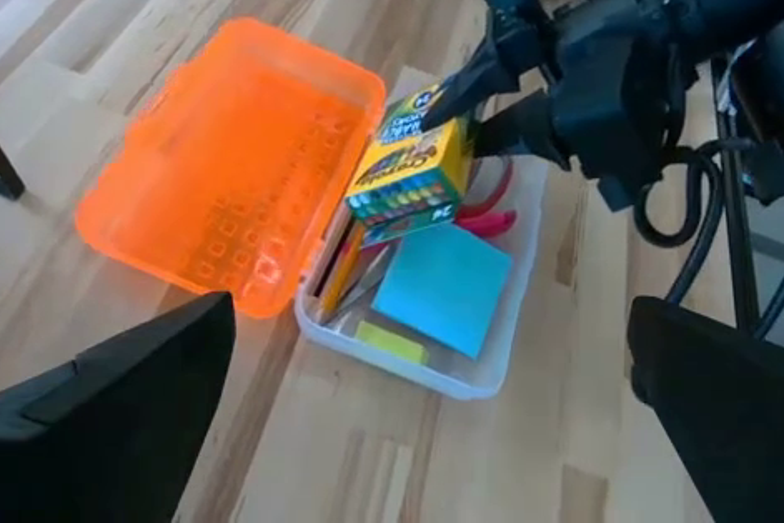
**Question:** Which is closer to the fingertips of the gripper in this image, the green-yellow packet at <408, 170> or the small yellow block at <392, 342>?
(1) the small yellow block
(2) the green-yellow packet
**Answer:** (2) the green-yellow packet

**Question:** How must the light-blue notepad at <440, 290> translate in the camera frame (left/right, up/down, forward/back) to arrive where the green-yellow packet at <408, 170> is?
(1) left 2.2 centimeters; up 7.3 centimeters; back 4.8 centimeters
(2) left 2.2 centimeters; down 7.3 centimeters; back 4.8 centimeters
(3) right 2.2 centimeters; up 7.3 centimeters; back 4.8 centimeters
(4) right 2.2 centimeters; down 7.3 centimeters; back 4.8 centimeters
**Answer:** (1) left 2.2 centimeters; up 7.3 centimeters; back 4.8 centimeters

